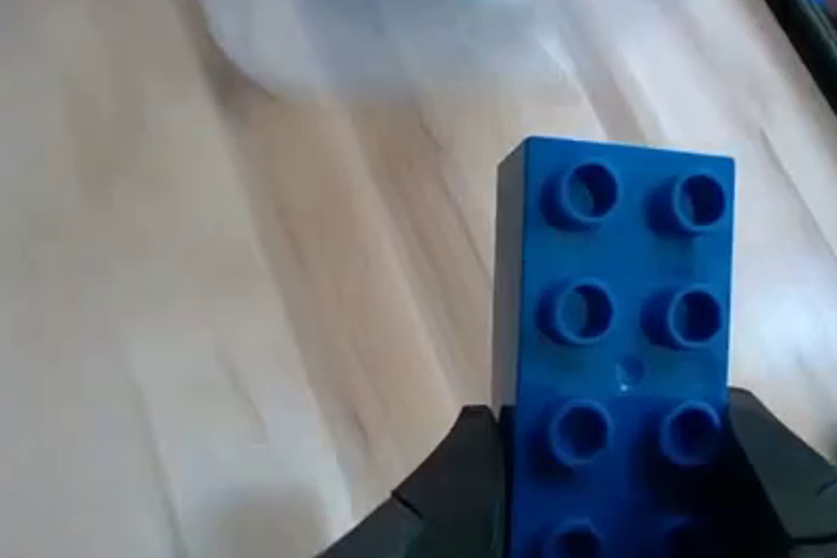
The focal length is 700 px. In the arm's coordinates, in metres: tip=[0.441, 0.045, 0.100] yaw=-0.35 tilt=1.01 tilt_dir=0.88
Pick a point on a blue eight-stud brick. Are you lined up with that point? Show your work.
Blue eight-stud brick: at (616, 341)
Going straight down, the gripper lands at: (564, 441)
Error right in the picture ≈ -0.005 m (as if seen from straight overhead; perspective puts the point's pixel right of the landing spot)
Error up in the picture ≈ 0.006 m
Picture right, in the arm's axes = (cos(yaw), sin(yaw)) = (cos(-0.35), sin(-0.35)) = (0.939, -0.343)
Picture up, in the arm's axes = (-sin(yaw), cos(yaw)) = (0.343, 0.939)
Move = error right × picture right + error up × picture up = -0.005 × (0.939, -0.343) + 0.006 × (0.343, 0.939) = (-0.003, 0.007) m
New position = tip + move = (0.441, 0.045) + (-0.003, 0.007) = (0.438, 0.052) m
Length of the move = √((-0.003)² + 0.007²) = 0.008 m
Lined up (within 0.02 m)? 0.008 < 0.02, so yes
